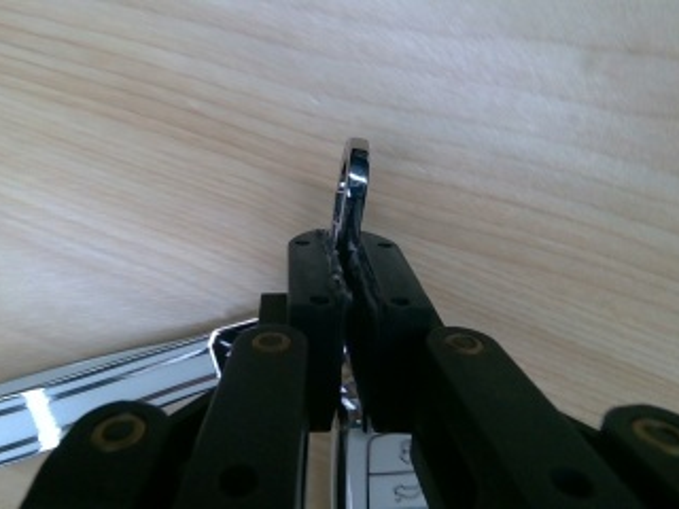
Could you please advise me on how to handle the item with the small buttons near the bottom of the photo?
Lift it gently and avoid squeezing its button face, so that nothing gets pressed by accident.
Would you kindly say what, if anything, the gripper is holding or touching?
The gripper is pinching a shiny metal piece that looks like a ring or loop between its black fingertips.
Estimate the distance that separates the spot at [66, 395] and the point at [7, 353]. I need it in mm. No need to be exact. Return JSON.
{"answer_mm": 35}
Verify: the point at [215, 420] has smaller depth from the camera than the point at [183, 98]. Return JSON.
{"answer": true}
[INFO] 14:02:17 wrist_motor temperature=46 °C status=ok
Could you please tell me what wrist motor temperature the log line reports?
46 °C
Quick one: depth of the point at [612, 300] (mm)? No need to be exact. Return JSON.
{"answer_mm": 133}
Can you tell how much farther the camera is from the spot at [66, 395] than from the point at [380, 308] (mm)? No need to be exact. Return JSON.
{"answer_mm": 27}
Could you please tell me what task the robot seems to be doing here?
Picking up keys or a key fob
